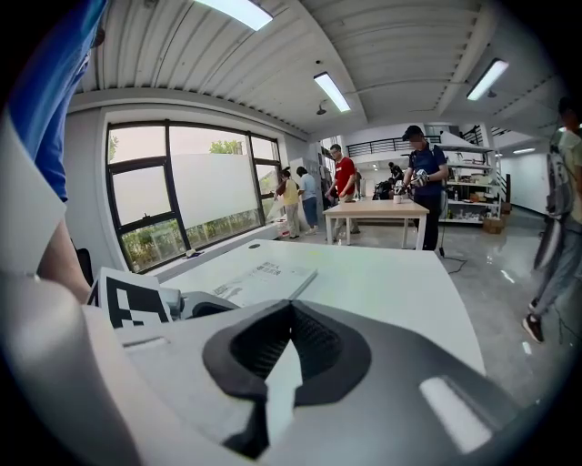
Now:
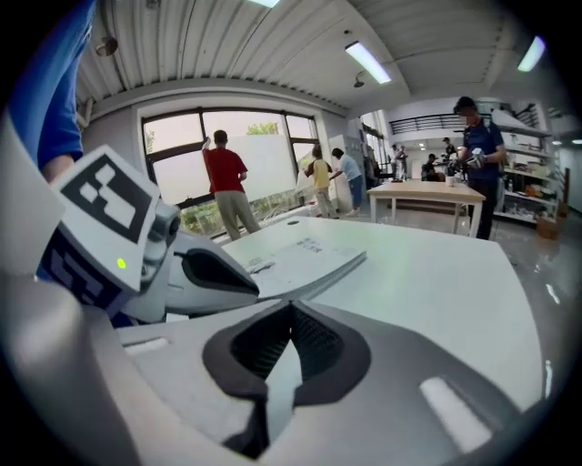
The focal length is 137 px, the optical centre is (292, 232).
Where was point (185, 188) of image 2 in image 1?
[143, 205]
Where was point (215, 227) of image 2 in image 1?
[172, 248]
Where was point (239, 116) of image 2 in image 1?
[205, 132]
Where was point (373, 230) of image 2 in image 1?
[328, 251]
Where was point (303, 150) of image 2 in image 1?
[264, 171]
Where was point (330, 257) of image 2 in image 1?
[287, 278]
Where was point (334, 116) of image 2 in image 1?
[295, 140]
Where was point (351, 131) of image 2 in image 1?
[311, 154]
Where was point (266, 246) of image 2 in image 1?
[230, 270]
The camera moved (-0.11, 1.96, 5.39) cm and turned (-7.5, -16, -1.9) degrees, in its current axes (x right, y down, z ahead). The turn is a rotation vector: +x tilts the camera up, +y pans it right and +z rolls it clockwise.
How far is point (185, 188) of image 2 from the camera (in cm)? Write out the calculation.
Match in image 1: (143, 205)
Lens distortion: too large to triangulate
Depth by eye ≈ 176.0 cm
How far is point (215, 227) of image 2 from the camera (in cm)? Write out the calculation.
Match in image 1: (172, 248)
Lens distortion: too large to triangulate
Depth by eye ≈ 218.9 cm
